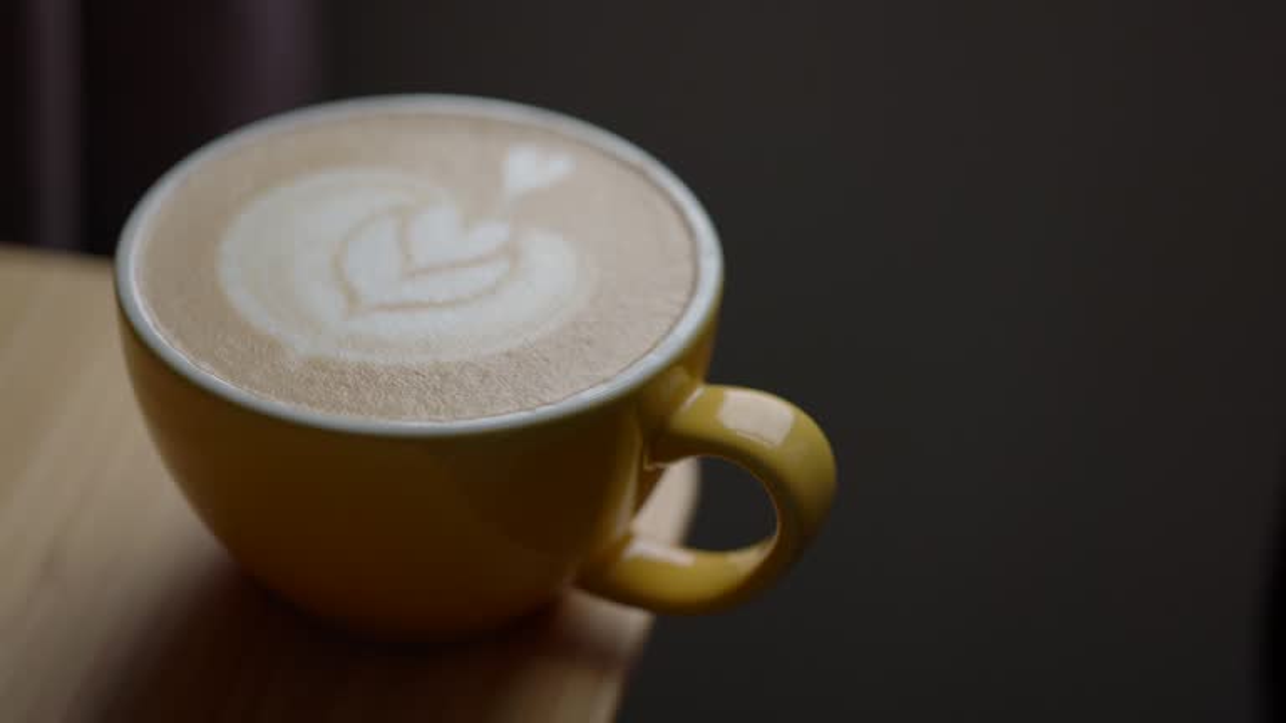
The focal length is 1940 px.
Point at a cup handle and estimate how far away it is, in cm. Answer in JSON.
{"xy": [766, 459], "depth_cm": 32.4}
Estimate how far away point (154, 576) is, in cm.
36.6
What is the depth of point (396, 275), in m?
0.340
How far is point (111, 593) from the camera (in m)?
0.361
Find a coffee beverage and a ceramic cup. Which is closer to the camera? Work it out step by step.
Coffee beverage: pixel (412, 261), depth ≈ 34.4 cm
Ceramic cup: pixel (484, 472), depth ≈ 30.8 cm
Comparison: 30.8 < 34.4
Closer: ceramic cup
